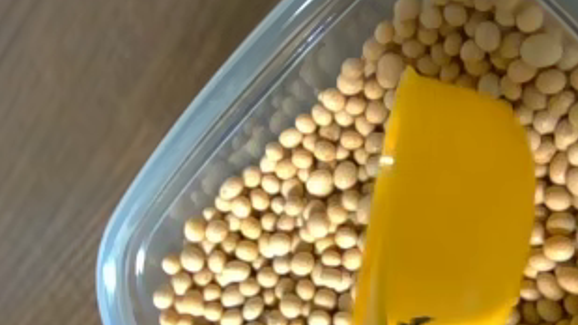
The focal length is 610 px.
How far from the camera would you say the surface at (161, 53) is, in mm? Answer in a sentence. The surface at (161, 53) has a depth from the camera of 247 mm.
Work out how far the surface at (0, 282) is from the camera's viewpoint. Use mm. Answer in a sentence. Relative to the camera, the surface at (0, 282) sits at a depth of 322 mm.
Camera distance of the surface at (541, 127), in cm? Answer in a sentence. The estimated depth of the surface at (541, 127) from the camera is 13.8 cm.
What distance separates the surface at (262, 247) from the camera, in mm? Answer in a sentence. The z-distance from the camera to the surface at (262, 247) is 181 mm.
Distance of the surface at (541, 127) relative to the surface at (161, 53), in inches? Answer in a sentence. Measured in 3D, the distance from the surface at (161, 53) to the surface at (541, 127) is 6.2 in.
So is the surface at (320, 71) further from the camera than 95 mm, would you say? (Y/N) Y.
